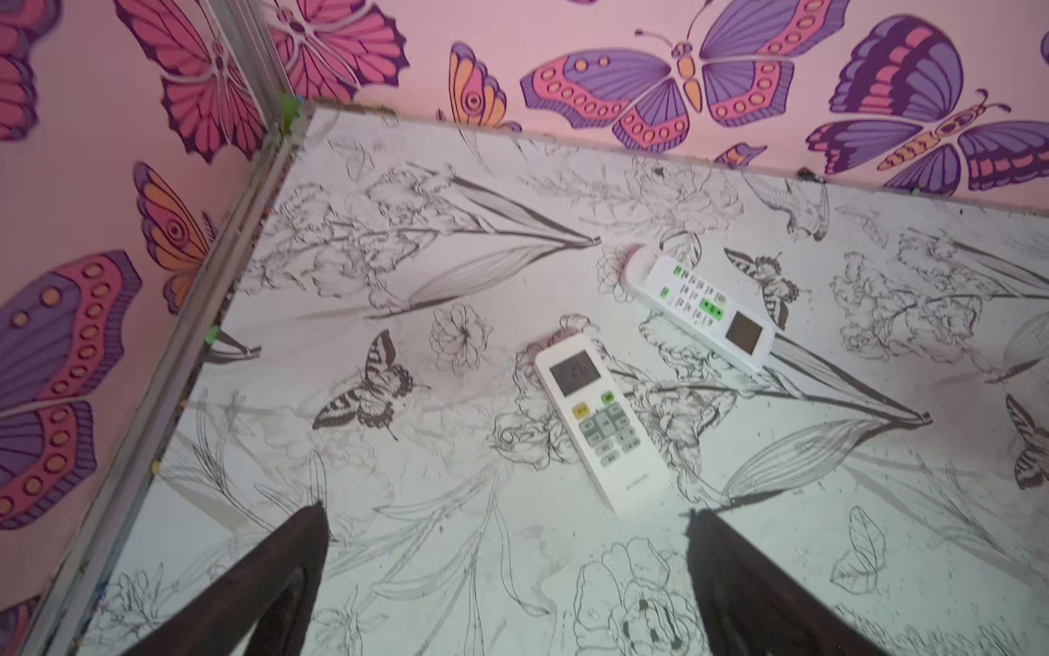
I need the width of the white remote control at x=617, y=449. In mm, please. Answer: 55 mm
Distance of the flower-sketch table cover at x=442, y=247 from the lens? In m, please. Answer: 0.370 m
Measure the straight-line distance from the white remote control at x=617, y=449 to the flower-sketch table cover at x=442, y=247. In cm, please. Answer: 23.6 cm
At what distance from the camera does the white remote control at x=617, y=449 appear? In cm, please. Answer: 28.8 cm
